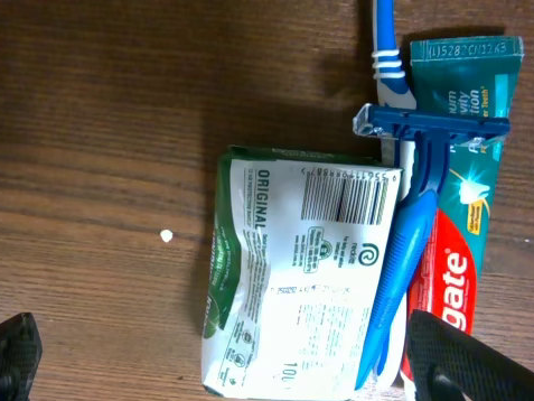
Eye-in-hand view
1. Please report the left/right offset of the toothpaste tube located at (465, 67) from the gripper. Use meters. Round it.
Probably 0.08 meters right.
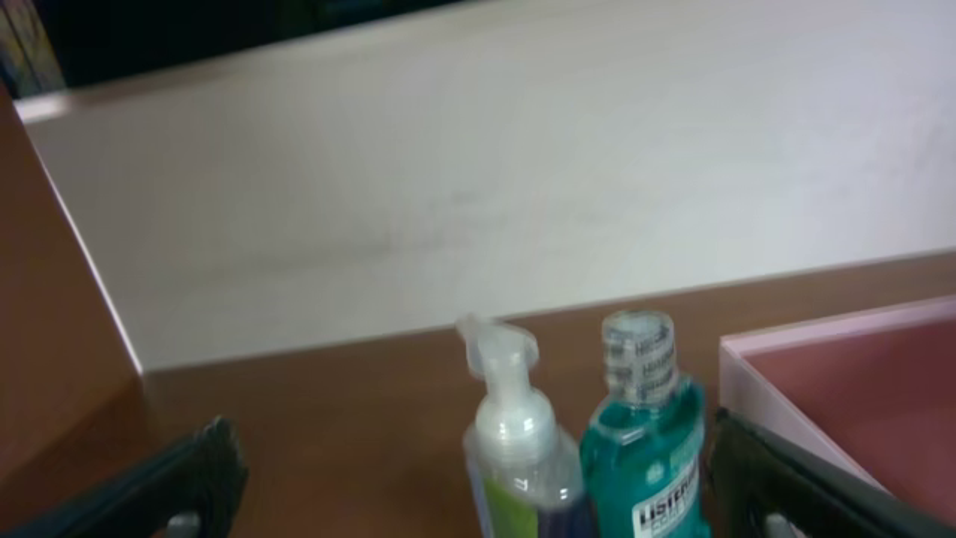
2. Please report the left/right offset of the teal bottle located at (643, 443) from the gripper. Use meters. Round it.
Probably 0.07 meters right.
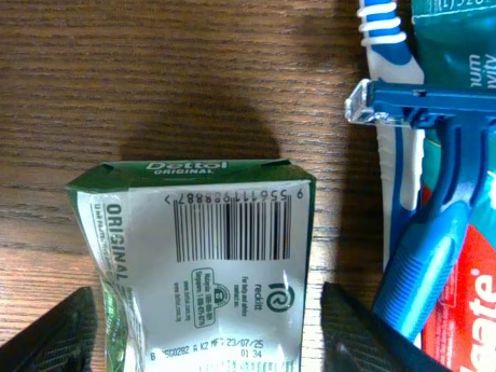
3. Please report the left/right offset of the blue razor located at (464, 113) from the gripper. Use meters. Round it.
Probably 0.06 meters right.
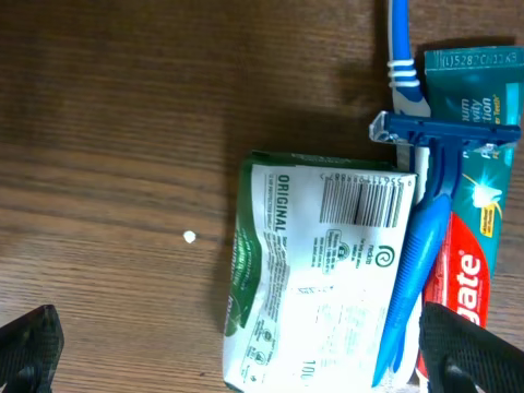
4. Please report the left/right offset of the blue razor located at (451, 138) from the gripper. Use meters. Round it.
Probably 0.07 meters right.
